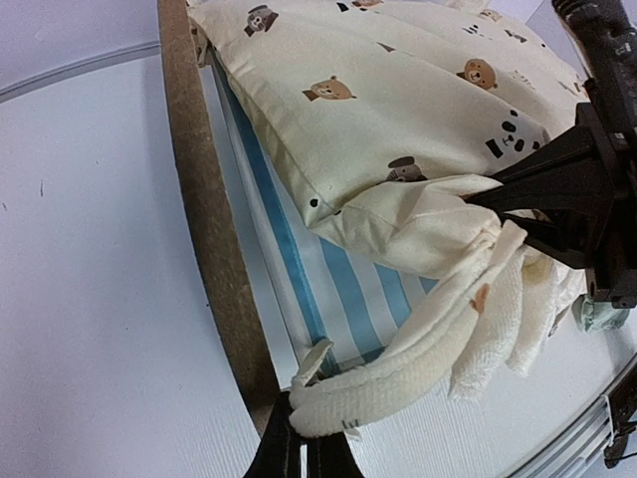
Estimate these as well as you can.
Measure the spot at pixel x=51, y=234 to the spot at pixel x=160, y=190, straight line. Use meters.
about 0.147 meters
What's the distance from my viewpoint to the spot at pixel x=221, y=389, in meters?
about 0.301 meters
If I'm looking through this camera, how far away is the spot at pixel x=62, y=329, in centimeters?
about 28.6 centimeters
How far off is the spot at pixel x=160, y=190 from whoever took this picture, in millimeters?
about 358 millimeters
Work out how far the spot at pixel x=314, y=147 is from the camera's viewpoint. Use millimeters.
about 192 millimeters
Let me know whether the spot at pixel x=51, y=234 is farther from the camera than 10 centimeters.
yes
